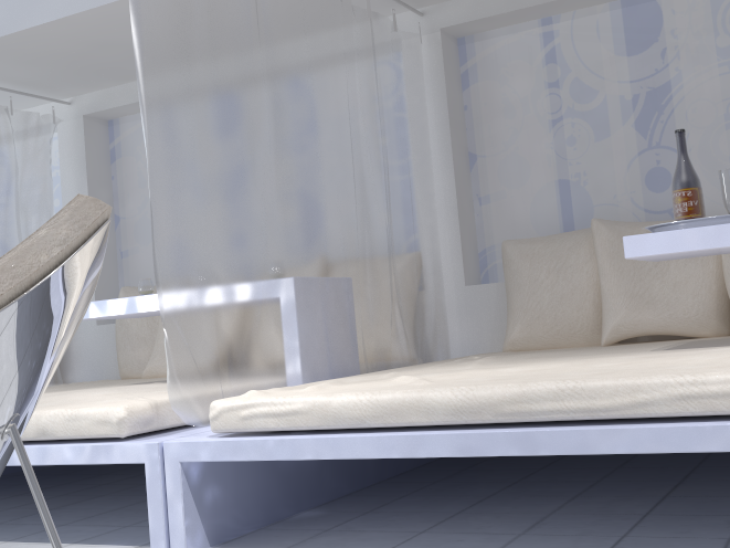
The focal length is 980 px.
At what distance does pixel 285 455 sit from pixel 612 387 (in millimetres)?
830

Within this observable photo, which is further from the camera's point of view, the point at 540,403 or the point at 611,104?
the point at 611,104

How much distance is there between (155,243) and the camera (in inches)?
105

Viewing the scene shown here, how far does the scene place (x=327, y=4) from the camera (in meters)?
3.71

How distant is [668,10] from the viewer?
4166 mm

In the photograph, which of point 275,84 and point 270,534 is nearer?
point 270,534

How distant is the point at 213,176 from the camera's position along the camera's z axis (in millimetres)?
2950

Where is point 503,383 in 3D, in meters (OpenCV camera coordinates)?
(0.31, 0.25, 2.22)

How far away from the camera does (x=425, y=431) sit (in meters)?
2.29

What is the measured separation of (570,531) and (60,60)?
139 inches

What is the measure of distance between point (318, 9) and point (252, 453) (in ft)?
6.04

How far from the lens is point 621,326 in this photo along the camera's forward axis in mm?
3796

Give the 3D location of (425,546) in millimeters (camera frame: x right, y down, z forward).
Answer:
(151, 676, 2455)

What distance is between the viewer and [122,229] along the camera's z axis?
5.60m

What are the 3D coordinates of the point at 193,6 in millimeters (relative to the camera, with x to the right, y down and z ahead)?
(-524, -820, 2978)

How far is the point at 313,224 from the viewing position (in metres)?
3.41

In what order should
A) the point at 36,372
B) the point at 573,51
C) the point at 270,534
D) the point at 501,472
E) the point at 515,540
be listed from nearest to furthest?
1. the point at 36,372
2. the point at 515,540
3. the point at 270,534
4. the point at 501,472
5. the point at 573,51

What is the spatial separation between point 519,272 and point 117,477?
1962mm

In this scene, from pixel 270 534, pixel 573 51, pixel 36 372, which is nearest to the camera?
pixel 36 372

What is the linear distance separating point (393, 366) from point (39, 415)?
150 centimetres

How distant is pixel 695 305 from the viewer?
3.76 metres

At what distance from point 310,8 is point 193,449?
1.78 m

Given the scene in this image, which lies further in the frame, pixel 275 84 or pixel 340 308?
pixel 340 308
